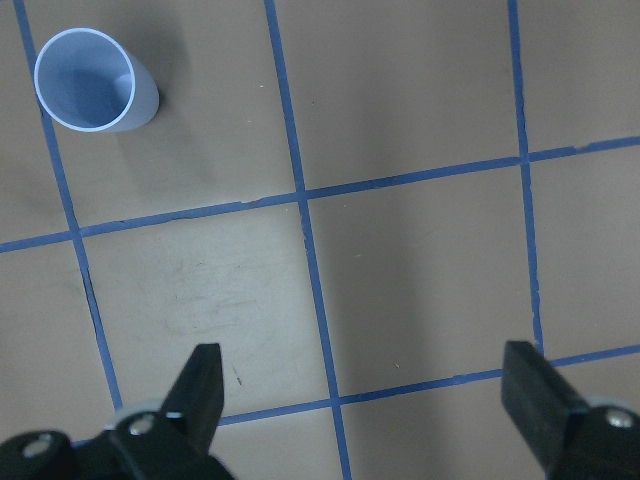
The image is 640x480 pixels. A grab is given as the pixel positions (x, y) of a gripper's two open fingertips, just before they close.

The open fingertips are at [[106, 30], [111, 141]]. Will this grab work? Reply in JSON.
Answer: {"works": true}

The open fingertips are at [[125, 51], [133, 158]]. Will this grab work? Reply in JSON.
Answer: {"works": false, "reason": "finger_hits_object"}

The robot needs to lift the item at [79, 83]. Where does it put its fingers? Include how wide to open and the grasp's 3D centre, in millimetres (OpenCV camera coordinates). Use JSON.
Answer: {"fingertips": [[86, 137], [112, 31]], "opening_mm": 90, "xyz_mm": [-192, -128, 391]}

